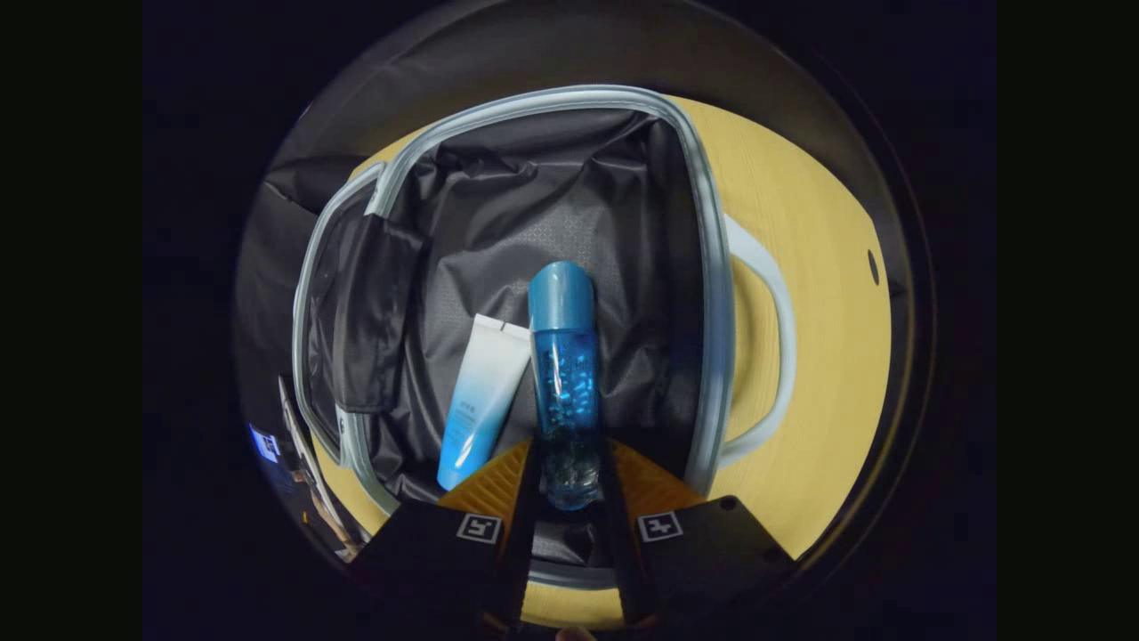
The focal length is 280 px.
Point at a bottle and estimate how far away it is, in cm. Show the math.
Location: (563, 335)
Endpoints: (536, 387), (596, 384)
Size in the image = √((596 - 536)² + (387 - 384)²) = 60 px
True size ≈ 3.1 cm
Distance from the camera = focal length · true size / size in the image = 280 · 3.1 / 60 = 14.5 cm
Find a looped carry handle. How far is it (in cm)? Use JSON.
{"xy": [745, 247], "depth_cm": 12.6}
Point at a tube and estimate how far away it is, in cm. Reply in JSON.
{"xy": [496, 357], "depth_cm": 16.7}
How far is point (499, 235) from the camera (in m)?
0.18
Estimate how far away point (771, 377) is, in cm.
16.8
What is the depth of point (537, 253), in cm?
17.8
